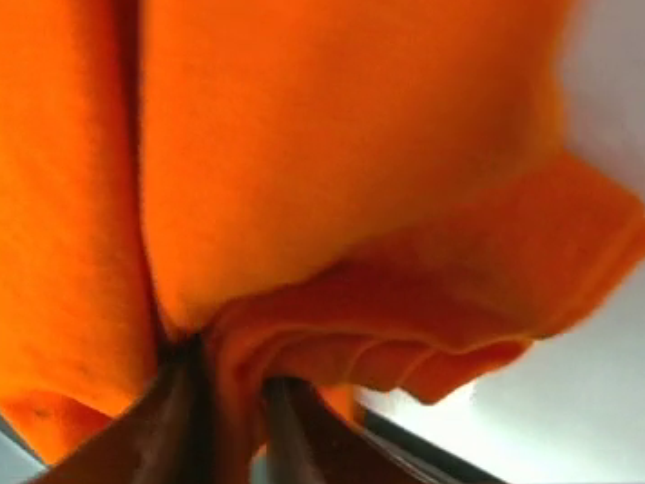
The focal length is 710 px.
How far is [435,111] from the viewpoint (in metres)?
0.10

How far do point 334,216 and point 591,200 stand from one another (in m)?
0.04

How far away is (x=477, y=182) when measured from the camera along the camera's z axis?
11.0 cm

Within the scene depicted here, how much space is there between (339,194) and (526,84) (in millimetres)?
30

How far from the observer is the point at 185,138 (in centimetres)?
11.1

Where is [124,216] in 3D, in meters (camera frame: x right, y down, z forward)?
(-0.036, -0.005, 0.125)

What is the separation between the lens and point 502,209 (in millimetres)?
112

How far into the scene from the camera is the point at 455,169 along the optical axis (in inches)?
4.28

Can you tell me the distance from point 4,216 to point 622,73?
109 millimetres

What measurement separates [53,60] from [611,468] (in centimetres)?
12.3

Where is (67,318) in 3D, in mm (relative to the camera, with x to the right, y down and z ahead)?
(-50, 15, 134)

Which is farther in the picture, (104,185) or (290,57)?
(104,185)

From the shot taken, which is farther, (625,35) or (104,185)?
(104,185)

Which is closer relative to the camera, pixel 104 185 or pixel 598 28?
pixel 598 28

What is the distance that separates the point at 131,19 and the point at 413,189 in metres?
0.05

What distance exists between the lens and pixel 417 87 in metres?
0.10

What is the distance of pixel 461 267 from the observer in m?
0.12

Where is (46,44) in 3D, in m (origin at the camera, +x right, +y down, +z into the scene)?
(-0.046, -0.033, 0.114)

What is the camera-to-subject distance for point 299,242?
0.12 meters

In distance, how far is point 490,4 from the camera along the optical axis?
0.312 ft

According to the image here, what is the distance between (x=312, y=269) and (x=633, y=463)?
0.07m
